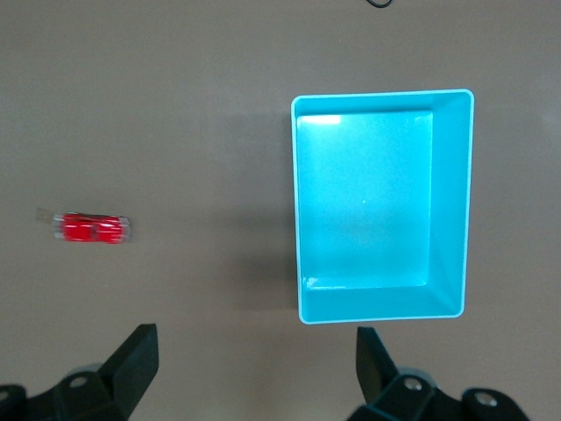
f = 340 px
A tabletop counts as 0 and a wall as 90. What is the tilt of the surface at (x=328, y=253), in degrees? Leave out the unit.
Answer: 0
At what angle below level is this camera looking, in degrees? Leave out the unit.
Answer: 81
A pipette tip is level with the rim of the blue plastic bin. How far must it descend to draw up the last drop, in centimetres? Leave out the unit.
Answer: 9.8
